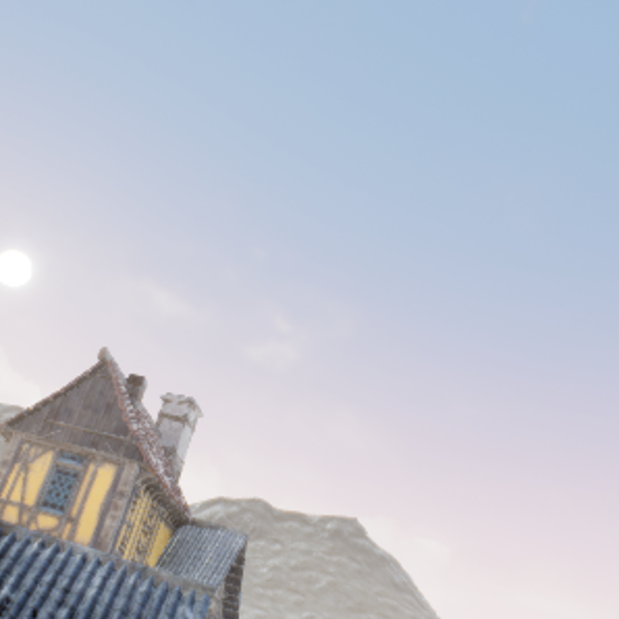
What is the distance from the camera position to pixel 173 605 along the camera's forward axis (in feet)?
25.2

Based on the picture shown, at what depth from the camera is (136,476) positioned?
18.0 meters

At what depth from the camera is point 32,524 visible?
674 inches

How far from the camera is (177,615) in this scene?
7.61 m

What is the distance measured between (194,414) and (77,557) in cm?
1902

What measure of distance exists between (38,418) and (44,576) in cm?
1245

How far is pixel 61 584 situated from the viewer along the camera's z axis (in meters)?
7.44

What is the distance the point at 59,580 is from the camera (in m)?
7.51

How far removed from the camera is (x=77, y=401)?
19195 millimetres

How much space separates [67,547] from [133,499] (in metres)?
10.6

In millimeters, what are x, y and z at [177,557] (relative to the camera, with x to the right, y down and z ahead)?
(-4605, 8642, 21515)

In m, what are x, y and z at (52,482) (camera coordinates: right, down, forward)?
(-7.39, 5.07, 17.75)

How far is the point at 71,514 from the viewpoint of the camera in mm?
17285

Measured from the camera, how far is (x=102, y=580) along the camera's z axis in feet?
25.1

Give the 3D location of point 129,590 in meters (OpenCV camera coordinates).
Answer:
(-2.25, 3.53, 7.65)
